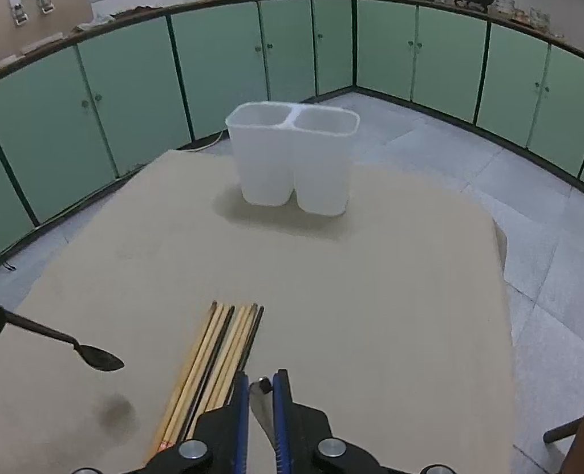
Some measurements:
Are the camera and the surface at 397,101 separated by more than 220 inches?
No
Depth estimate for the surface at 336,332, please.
0.319 meters, roughly.
